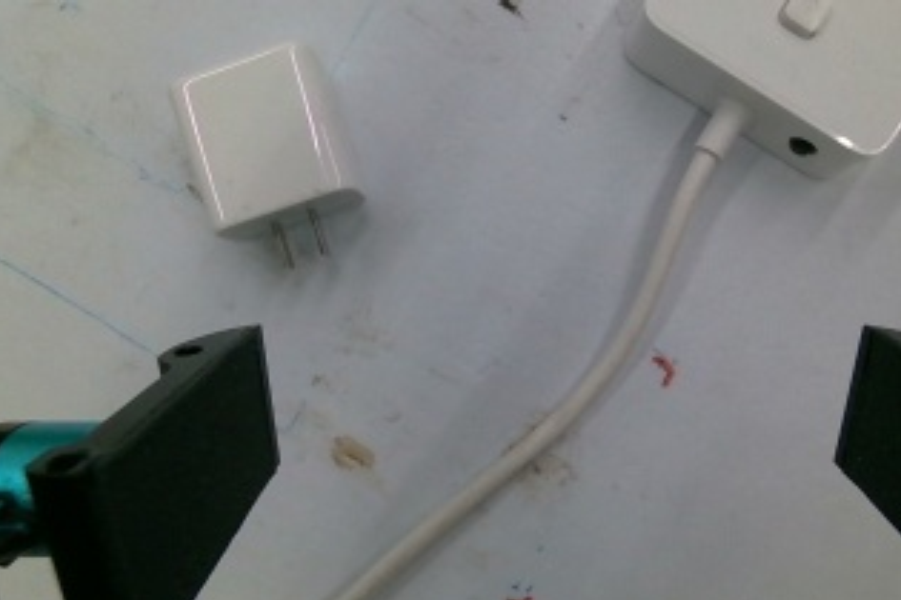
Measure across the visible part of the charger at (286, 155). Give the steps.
Actual size ≈ 4.9 cm
Opposite edges: (195, 187), (347, 135)
Apparent size = √((347 - 195)² + (187 - 135)²) = 161 px
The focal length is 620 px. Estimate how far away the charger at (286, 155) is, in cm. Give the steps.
Depth = focal length × actual size / apparent size = 620 × 4.9 / 161 = 18.9 cm
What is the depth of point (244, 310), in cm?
21.7
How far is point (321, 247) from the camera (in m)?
0.214
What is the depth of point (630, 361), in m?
0.215
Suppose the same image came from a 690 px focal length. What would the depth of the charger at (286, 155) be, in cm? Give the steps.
Depth = focal length × actual size / apparent size = 690 × 4.9 / 161 = 21.0 cm
